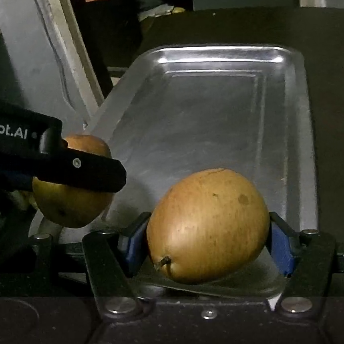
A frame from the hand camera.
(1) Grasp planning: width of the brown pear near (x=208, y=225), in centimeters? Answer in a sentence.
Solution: Measured across, the brown pear near (x=208, y=225) comes to 5.2 centimeters.
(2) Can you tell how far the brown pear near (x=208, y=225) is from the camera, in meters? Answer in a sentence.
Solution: The estimated depth of the brown pear near (x=208, y=225) from the camera is 0.108 meters.
